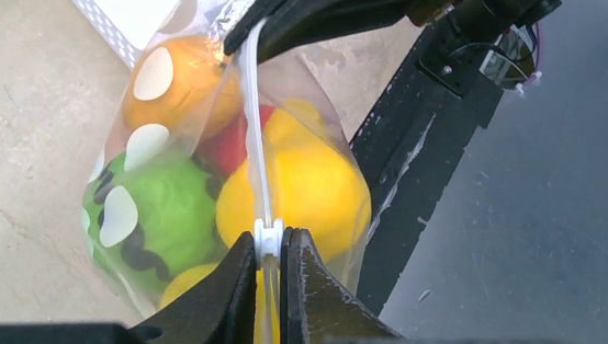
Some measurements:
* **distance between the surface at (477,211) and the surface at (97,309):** 39 cm
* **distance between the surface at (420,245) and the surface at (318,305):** 41 cm
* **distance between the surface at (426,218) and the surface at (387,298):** 9 cm
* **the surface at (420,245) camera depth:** 48 cm
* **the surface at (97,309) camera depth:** 38 cm
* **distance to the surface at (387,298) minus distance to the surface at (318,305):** 37 cm
